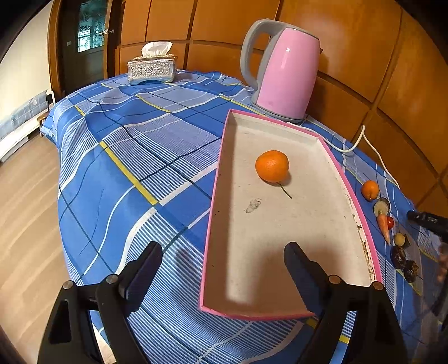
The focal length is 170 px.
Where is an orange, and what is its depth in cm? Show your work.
Position in the image: (273, 163)
Edges: (272, 150), (272, 182)
Size in the image = 182 - 150 = 32 px
True size: about 3.7 cm
Depth = focal length * true size / size in the image = 170 * 3.7 / 32 = 19.7 cm
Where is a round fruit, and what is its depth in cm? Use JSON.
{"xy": [369, 190], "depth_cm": 23.2}
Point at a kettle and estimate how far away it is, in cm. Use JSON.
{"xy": [283, 85], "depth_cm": 30.0}
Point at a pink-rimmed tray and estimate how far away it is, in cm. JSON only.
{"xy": [246, 282], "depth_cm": 12.4}
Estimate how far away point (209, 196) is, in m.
0.176
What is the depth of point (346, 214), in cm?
18.9
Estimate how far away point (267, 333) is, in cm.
10.4
